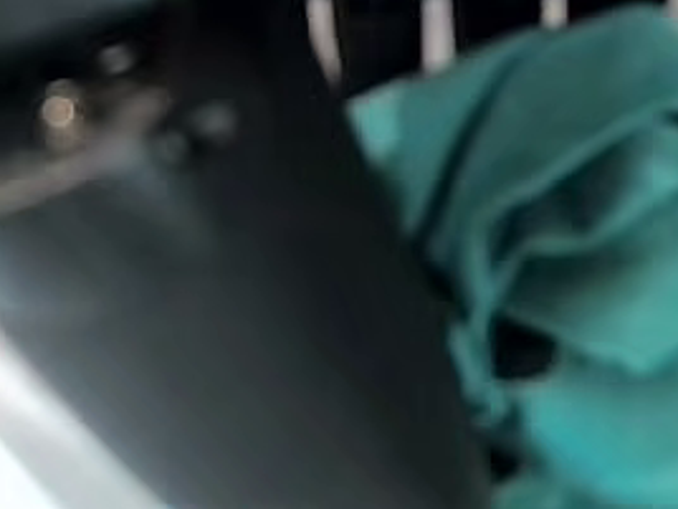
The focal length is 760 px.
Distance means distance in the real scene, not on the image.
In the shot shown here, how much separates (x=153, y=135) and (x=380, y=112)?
54mm

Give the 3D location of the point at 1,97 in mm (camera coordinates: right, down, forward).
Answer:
(-23, -11, 59)

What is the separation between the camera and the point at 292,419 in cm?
6.8

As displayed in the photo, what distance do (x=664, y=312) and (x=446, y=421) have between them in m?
0.039

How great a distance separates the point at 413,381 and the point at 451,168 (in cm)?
3.6

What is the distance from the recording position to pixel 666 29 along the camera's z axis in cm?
9.3

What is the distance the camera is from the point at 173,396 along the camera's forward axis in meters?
0.066

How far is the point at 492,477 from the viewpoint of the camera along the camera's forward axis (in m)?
0.095

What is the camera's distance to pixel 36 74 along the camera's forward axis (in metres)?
0.060

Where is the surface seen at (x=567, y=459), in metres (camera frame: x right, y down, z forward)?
(0.032, 0.028, 0.105)

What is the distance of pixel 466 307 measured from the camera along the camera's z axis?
0.093 metres

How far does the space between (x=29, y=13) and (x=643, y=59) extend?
0.233 feet

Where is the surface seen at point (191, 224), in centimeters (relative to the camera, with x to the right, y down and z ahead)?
(-1.0, -0.2, 5.7)

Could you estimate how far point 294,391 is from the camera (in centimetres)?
6.7

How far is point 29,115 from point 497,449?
72 mm

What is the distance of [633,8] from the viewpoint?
9.3cm

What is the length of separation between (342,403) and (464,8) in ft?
0.184

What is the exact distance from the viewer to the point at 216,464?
7.1 centimetres
